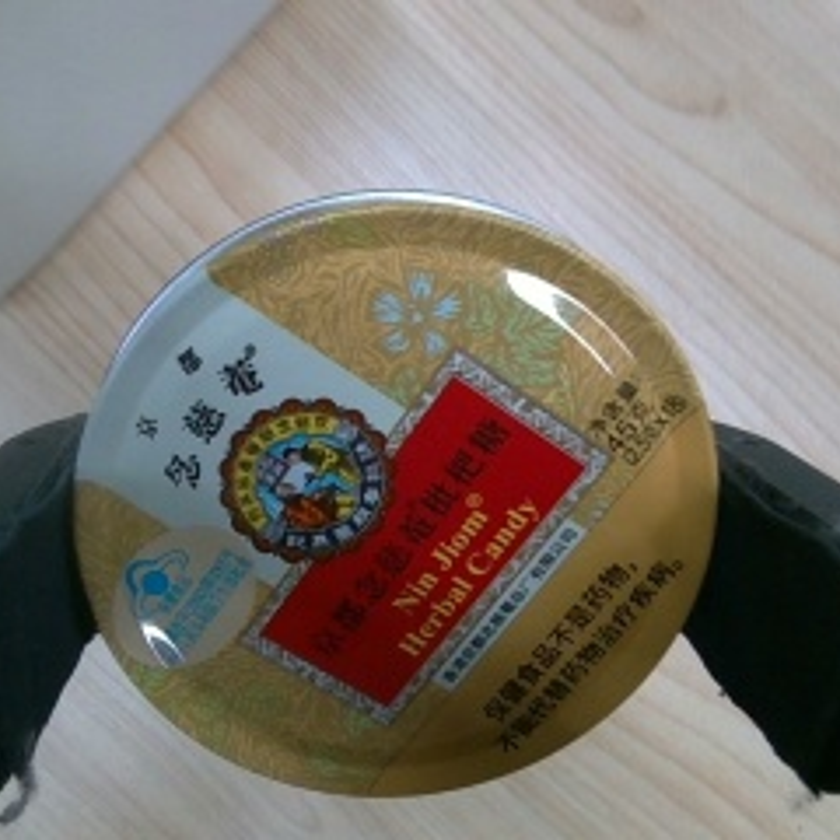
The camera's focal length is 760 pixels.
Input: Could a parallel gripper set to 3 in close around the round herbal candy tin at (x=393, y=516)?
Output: Yes
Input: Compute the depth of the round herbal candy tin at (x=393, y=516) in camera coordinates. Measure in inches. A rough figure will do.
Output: 3 in
